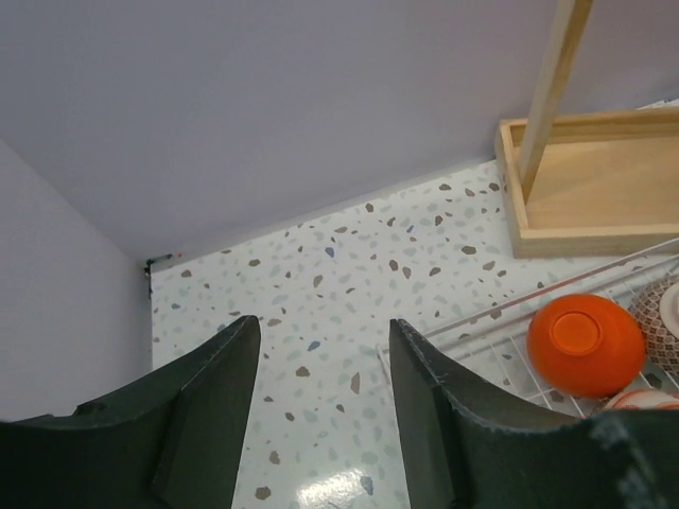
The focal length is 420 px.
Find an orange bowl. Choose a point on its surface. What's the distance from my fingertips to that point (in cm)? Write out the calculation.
Where the fingertips would meet: pixel (323, 326), depth ≈ 14.8 cm
Orange bowl: pixel (586, 341), depth ≈ 40.2 cm
Forward = object depth - fingertip depth = 40.2 - 14.8 = 25.4 cm
Right of the fingertips ≈ 24.3 cm
Down from the fingertips ≈ 5.8 cm
Straight-line distance = sqrt(forward^2 + right^2 + down^2) = sqrt(25.4^2 + 24.3^2 + 5.8^2) = 35.6 cm
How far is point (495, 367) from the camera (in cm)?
51.3
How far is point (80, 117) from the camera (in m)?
0.492
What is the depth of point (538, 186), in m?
0.645
